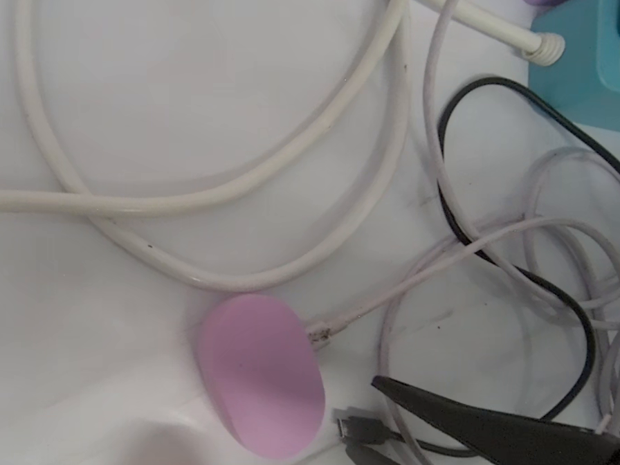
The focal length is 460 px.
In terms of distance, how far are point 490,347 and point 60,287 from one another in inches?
8.20

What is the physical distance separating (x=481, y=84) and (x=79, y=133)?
195 millimetres

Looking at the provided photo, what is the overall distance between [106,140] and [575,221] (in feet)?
0.763

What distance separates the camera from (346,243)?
226 mm

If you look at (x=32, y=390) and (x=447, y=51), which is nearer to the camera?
(x=32, y=390)

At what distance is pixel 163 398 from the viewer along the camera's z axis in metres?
0.174

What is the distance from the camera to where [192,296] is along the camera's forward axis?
18.5 cm

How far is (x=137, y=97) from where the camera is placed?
18.1cm

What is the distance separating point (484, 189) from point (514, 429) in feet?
0.423

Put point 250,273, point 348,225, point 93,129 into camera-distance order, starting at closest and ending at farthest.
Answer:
point 93,129 < point 250,273 < point 348,225

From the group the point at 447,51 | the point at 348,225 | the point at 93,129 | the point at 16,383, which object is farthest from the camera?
the point at 447,51

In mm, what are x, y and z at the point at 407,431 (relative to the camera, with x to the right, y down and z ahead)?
(41, 84, 225)

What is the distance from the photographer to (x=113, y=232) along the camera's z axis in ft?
0.550

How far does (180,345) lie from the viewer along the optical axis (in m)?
0.180

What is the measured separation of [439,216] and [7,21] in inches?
8.10

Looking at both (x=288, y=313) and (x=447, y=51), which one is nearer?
(x=288, y=313)

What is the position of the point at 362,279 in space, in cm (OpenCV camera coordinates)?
(2.1, 2.1, 22.8)

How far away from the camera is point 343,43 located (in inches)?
9.19

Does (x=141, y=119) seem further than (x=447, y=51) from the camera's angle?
No

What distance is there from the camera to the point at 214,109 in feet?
0.650

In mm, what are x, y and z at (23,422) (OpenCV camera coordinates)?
(-103, 65, 144)

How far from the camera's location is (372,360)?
22.7 centimetres

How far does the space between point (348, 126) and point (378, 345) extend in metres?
0.094
